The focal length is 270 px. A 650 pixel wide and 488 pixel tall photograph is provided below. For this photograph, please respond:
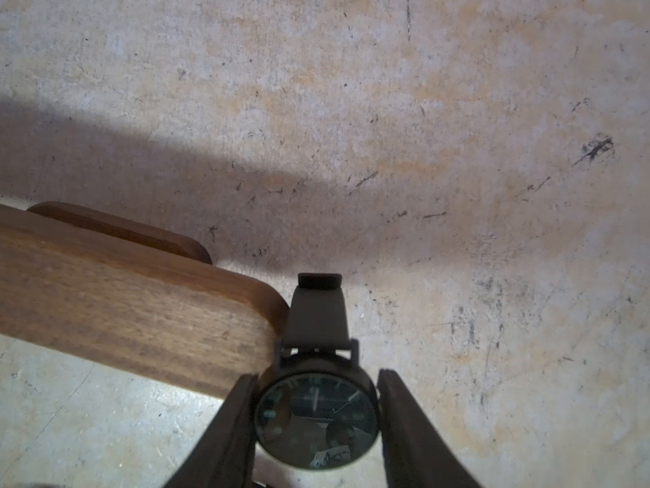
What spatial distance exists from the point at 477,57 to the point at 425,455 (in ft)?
0.78

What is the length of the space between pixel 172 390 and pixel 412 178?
22.3cm

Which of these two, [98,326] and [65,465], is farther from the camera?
[65,465]

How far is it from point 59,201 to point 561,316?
37.1 cm

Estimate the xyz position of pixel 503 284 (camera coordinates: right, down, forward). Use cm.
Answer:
(12.8, 2.7, 20.2)

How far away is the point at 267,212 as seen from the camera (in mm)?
196

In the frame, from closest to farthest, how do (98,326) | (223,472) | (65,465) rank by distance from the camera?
(223,472), (98,326), (65,465)

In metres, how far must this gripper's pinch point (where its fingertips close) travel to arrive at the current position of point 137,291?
0.08

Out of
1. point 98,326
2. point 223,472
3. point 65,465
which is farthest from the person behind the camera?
point 65,465

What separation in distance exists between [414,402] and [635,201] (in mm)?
245

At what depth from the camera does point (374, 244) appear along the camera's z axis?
0.20 m

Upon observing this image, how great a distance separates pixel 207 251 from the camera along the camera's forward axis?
193 millimetres

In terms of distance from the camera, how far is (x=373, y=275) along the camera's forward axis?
198mm

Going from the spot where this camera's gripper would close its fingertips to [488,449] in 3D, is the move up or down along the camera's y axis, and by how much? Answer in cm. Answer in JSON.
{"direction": "down", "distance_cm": 8.7}

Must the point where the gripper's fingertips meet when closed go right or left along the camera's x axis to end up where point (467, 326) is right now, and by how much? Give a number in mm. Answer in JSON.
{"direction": "right", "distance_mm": 105}

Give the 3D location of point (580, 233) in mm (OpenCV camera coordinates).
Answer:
(184, -7, 204)

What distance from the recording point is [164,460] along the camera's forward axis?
193 mm

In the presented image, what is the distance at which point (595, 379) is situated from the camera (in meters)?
0.20

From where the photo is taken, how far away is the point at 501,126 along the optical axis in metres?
0.20

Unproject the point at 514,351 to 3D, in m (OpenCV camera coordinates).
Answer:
(0.136, 0.072, 0.202)

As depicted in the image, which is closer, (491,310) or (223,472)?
(223,472)

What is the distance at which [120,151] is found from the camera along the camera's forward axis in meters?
0.19

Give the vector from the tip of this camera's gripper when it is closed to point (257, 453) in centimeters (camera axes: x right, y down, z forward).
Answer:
(-4.6, 8.9, 9.9)

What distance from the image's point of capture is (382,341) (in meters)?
0.20

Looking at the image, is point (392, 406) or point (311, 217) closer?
point (392, 406)

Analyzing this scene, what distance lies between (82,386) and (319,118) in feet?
0.81

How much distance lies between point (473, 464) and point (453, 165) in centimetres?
20.0
